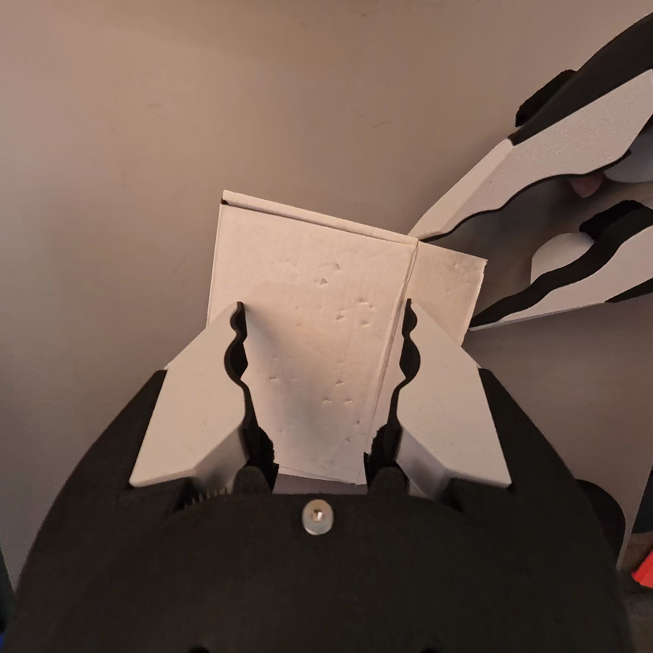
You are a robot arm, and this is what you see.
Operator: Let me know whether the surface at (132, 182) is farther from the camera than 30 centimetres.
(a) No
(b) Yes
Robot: (a) No
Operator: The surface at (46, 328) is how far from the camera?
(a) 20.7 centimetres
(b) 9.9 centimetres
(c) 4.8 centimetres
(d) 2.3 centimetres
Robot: (a) 20.7 centimetres
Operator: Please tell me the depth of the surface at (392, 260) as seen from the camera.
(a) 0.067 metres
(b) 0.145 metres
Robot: (b) 0.145 metres
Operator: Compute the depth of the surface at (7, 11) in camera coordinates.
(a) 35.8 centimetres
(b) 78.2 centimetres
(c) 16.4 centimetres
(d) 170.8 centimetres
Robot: (c) 16.4 centimetres
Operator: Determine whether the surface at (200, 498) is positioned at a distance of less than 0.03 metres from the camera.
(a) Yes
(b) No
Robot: (b) No
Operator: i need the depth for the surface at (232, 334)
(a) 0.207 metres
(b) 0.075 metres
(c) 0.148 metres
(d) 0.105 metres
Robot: (d) 0.105 metres
